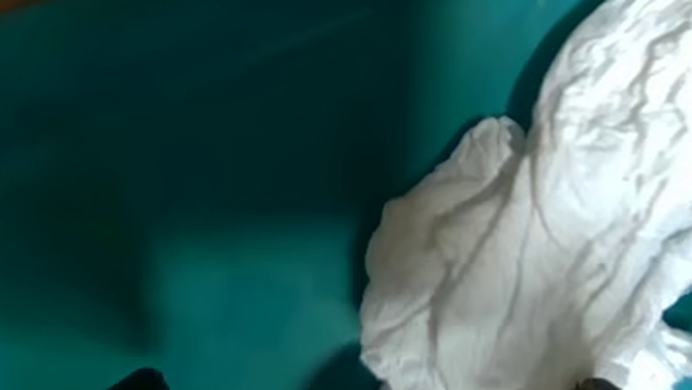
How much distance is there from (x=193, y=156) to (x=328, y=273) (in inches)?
1.14

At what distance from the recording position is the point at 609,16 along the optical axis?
0.277 ft

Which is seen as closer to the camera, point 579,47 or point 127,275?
point 579,47

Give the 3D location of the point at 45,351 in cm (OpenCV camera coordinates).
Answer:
(-5.1, 2.7, 11.0)

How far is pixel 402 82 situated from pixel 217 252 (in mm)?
40

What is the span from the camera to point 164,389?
94mm

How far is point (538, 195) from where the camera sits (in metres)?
0.086

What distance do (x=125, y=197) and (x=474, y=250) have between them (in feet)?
0.178

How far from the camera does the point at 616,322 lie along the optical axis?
0.090 metres

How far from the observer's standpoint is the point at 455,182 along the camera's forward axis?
92 millimetres

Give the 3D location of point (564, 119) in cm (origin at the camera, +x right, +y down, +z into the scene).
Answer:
(3.0, -1.0, 8.5)

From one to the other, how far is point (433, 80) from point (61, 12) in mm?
51

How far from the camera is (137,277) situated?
10.5cm

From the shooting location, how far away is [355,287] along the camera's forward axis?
107 mm

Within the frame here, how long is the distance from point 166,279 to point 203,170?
2.0cm

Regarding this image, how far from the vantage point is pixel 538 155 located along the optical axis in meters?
0.086

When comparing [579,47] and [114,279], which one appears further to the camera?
[114,279]

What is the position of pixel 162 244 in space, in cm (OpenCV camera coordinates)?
(-2.9, 0.8, 10.3)

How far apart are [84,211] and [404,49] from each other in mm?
56

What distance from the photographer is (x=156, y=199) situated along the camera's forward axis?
101 millimetres
